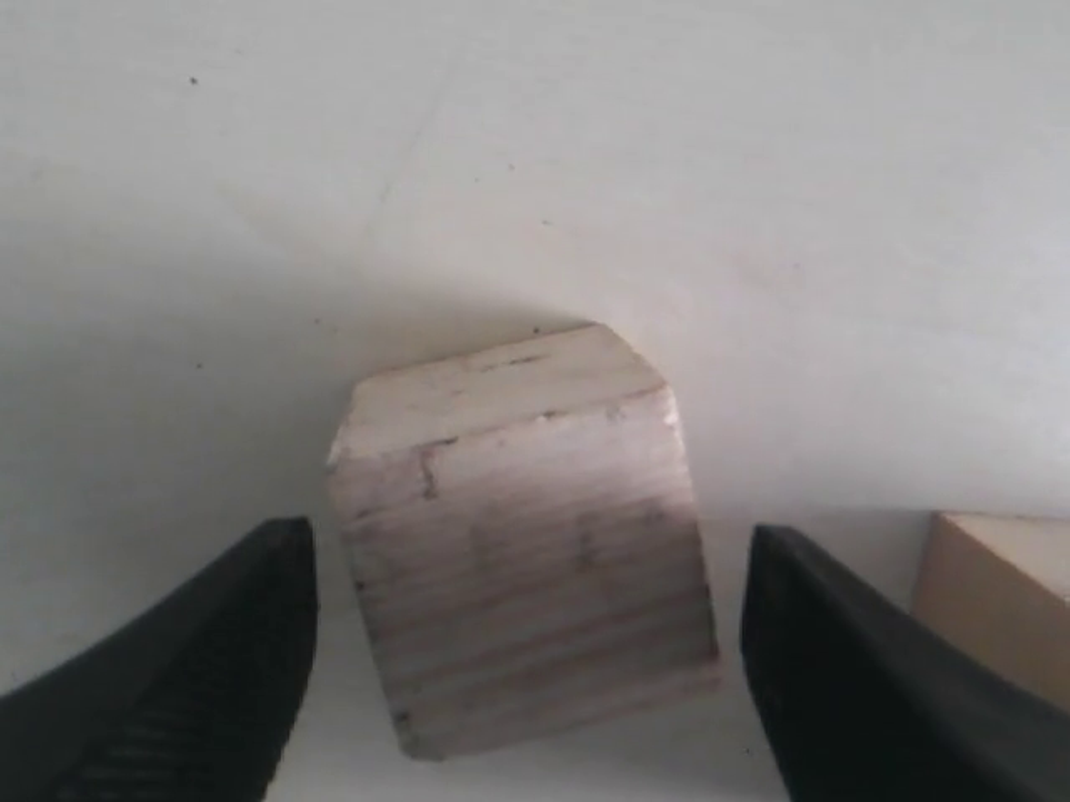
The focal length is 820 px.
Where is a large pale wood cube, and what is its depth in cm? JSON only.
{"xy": [510, 483], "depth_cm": 11.6}
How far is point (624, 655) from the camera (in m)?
0.125
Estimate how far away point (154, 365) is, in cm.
15.4
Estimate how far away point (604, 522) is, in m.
0.120
